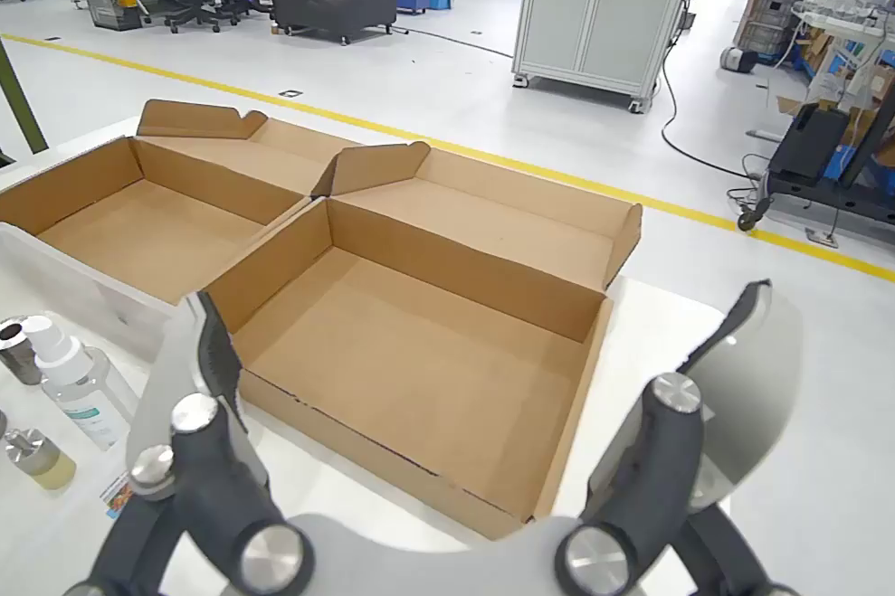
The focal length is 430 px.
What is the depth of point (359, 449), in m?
0.31
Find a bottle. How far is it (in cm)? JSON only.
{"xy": [80, 379], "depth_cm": 26.4}
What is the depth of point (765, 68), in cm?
376.4
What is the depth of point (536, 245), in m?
0.48
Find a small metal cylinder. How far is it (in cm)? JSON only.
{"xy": [8, 342], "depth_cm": 33.0}
